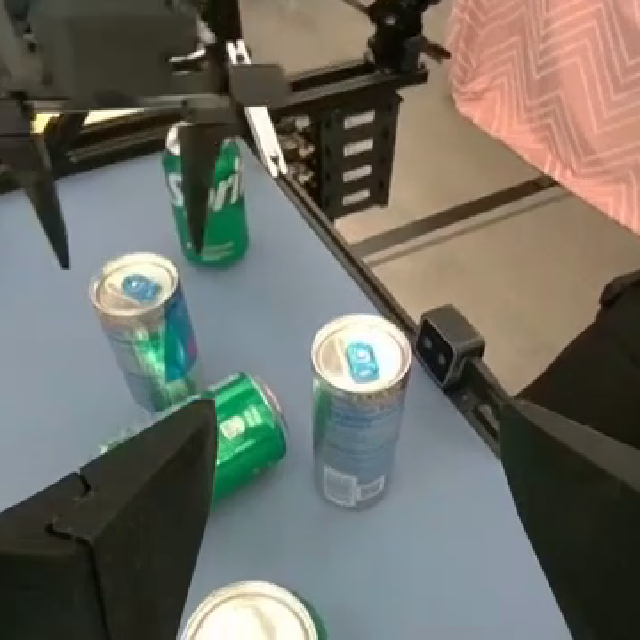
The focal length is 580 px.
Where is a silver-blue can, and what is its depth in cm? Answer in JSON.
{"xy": [361, 347], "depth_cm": 30.9}
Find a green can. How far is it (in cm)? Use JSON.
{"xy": [226, 230], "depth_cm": 52.3}
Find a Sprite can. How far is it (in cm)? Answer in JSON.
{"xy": [251, 612], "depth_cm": 23.0}
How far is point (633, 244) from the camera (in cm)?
201.4
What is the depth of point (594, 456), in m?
0.079
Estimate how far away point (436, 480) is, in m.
0.406
